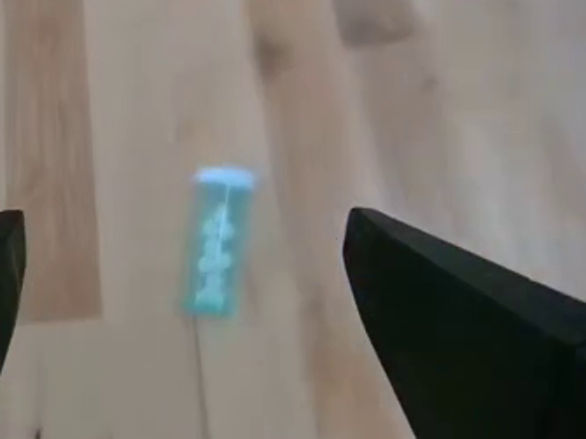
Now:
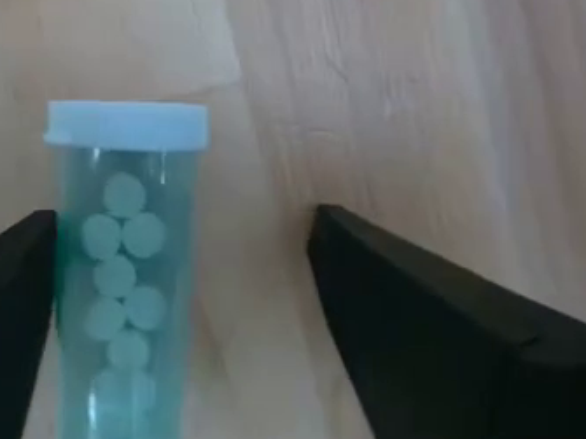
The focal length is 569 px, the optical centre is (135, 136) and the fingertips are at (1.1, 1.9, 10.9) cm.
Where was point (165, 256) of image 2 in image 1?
[234, 241]
